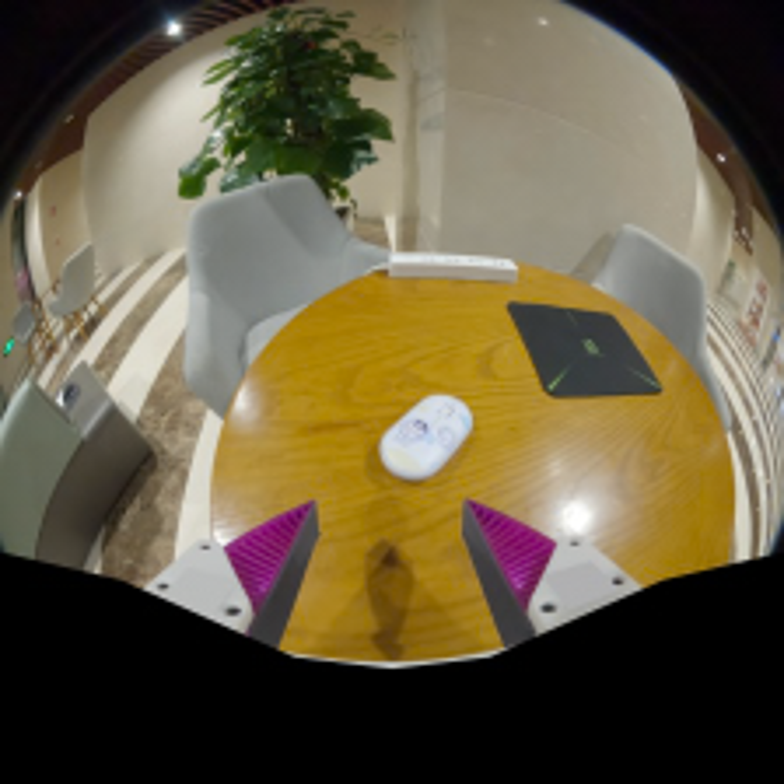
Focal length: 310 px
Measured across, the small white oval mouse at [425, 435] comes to 0.05 m.
